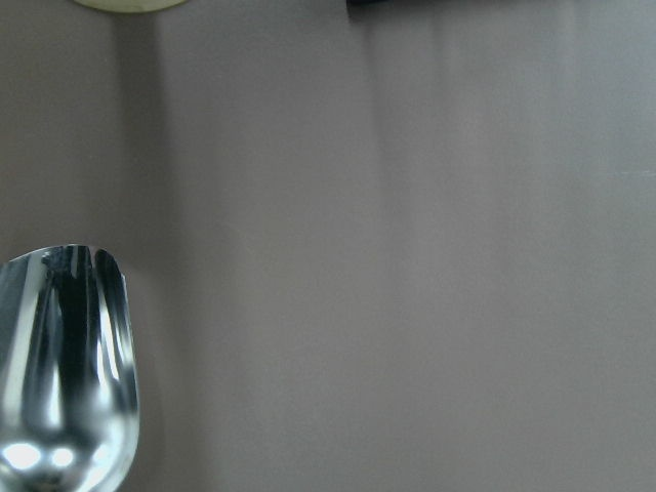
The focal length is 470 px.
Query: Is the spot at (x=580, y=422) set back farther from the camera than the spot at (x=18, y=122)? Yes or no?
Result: yes
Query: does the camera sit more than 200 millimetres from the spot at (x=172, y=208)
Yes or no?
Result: yes
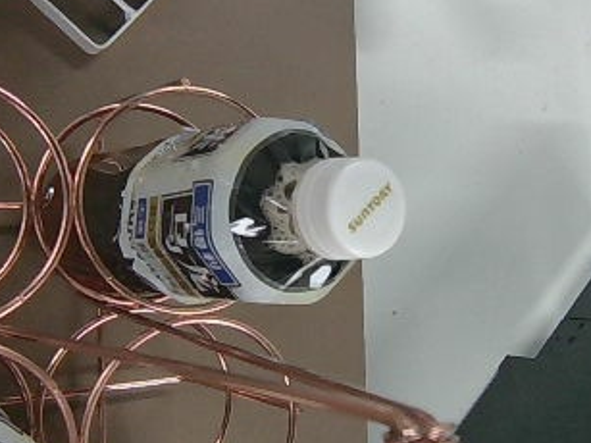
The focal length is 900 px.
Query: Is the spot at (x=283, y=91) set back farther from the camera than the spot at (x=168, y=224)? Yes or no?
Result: yes
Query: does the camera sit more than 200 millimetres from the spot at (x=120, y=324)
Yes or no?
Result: yes
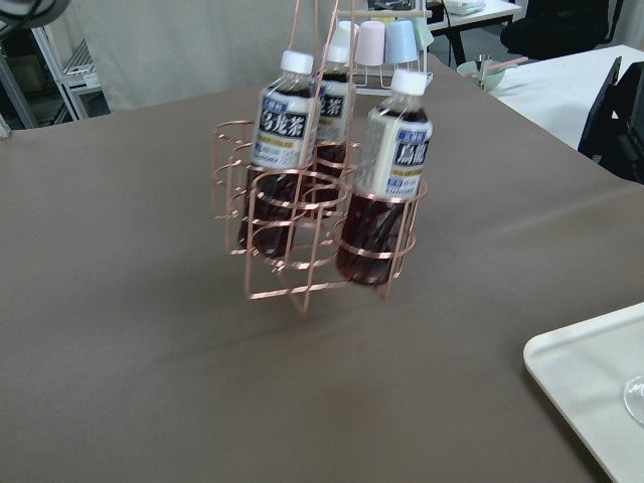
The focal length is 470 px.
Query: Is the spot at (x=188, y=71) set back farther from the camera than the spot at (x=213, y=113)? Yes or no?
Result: yes
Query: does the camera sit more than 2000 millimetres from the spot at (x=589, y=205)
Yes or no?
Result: no
